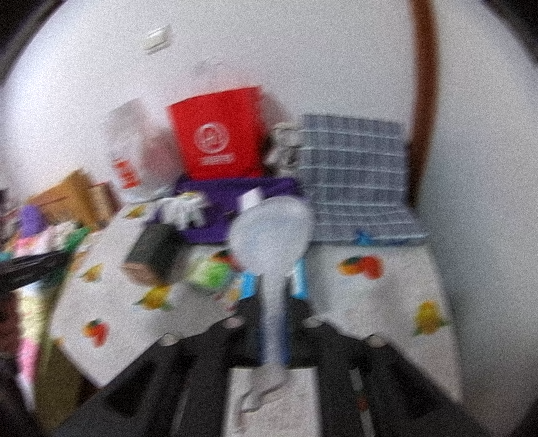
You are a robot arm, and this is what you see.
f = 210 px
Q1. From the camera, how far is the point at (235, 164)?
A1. I'd say 54.2 centimeters.

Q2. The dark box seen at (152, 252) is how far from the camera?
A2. The depth is 33.6 centimeters.

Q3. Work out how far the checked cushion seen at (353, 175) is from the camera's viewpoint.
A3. Depth: 45.0 centimeters.

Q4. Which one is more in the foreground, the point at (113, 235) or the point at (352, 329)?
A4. The nearer one is the point at (352, 329).

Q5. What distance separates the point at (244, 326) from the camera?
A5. Depth: 7.3 centimeters.

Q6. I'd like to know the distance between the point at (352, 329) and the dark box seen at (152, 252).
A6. 36.7 centimeters or so.

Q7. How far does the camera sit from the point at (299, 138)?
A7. Around 47.8 centimeters.

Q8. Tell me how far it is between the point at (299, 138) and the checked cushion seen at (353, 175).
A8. approx 16.2 centimeters

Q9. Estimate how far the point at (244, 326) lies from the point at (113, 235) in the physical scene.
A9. Around 61.9 centimeters.

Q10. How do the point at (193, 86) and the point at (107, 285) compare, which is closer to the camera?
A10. The point at (107, 285) is the nearer one.

